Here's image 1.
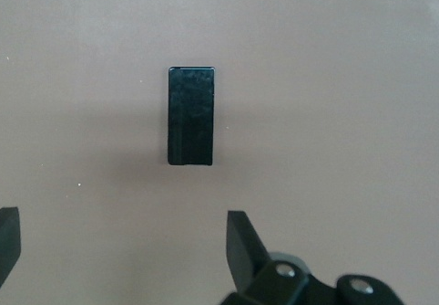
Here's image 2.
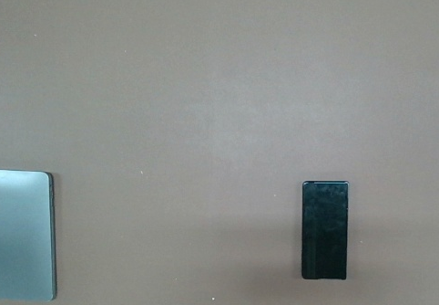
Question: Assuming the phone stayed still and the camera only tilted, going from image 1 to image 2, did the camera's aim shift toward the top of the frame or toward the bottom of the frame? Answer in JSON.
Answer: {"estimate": "toward the top of the frame"}

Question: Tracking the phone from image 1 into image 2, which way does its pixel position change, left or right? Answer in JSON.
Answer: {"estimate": "right"}

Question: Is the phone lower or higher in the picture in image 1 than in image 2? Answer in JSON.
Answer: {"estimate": "higher"}

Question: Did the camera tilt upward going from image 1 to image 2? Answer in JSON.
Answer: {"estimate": "yes"}

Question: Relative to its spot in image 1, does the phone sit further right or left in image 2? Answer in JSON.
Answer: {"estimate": "right"}

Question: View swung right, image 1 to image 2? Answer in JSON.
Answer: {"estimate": "no"}

